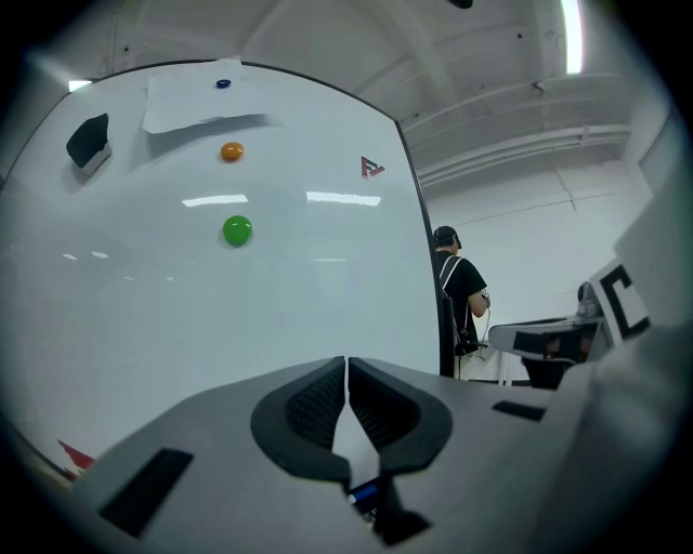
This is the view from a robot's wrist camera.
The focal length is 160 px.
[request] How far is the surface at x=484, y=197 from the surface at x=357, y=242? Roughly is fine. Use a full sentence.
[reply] The distance of the surface at x=484, y=197 from the surface at x=357, y=242 is about 2731 mm.
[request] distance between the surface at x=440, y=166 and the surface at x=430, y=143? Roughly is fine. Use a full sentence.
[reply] The segment joining the surface at x=440, y=166 and the surface at x=430, y=143 has a length of 707 mm.
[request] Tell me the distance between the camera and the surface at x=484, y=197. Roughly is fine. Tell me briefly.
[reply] The surface at x=484, y=197 is at a depth of 1778 mm.
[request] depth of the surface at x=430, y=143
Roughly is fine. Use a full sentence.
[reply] The camera's distance to the surface at x=430, y=143 comes out to 1959 mm.
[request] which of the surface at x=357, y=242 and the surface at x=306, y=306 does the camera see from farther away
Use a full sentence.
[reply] For the surface at x=357, y=242 versus the surface at x=306, y=306, the deeper object is the surface at x=357, y=242.
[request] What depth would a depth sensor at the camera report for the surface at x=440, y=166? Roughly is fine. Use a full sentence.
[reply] Seen from the camera, the surface at x=440, y=166 lies at a depth of 1704 mm.
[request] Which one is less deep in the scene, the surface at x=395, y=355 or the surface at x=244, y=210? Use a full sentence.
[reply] For the surface at x=395, y=355 versus the surface at x=244, y=210, closer to the camera is the surface at x=244, y=210.
